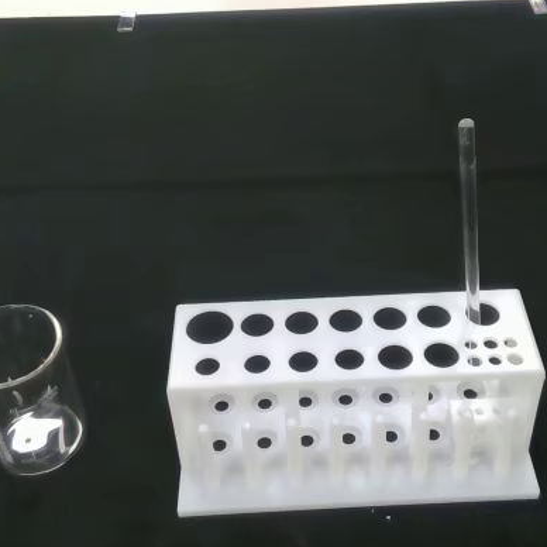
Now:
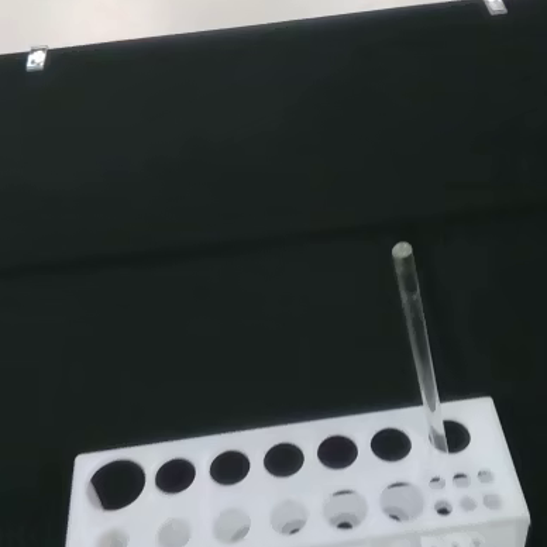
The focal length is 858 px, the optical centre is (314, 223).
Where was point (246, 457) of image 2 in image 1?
[314, 316]
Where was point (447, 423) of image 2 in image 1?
[482, 305]
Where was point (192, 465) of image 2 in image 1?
[271, 319]
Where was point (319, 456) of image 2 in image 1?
[374, 320]
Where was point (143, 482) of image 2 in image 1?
[231, 327]
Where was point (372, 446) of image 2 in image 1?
[419, 316]
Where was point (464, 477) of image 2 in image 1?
[493, 342]
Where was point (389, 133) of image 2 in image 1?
[438, 102]
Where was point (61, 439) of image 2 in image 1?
[149, 315]
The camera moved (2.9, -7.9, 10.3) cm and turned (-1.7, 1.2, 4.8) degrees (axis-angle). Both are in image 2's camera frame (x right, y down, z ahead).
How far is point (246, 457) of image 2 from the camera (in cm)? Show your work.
In image 1: (314, 316)
Lens distortion: small
Without the rotation = (314, 316) rotated by (1.7, -1.2, -4.8) degrees = (303, 291)
Parallax in y = 291 - 457 = -166 px
Pixels from centre = 291 - 223 = 68 px
Depth = (focal length * move down - pixels from centre * move ahead) / parallax = (858 * (-7.9) - 68 * 10.3) / (-166) = (-6778.2 - 700.4) / (-166) = -7478.6 / (-166) = 45.1 cm
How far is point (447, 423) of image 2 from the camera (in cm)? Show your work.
In image 1: (482, 305)
Lens distortion: small
Without the rotation = (482, 305) rotated by (1.7, -1.2, -4.8) degrees = (468, 266)
Parallax in y = 266 - 423 = -157 px
Pixels from centre = 266 - 223 = 43 px
Depth = (focal length * move down - pixels from centre * move ahead) / parallax = (858 * (-7.9) - 43 * 10.3) / (-157) = (-6778.2 - 442.9) / (-157) = -7221.1 / (-157) = 46.0 cm
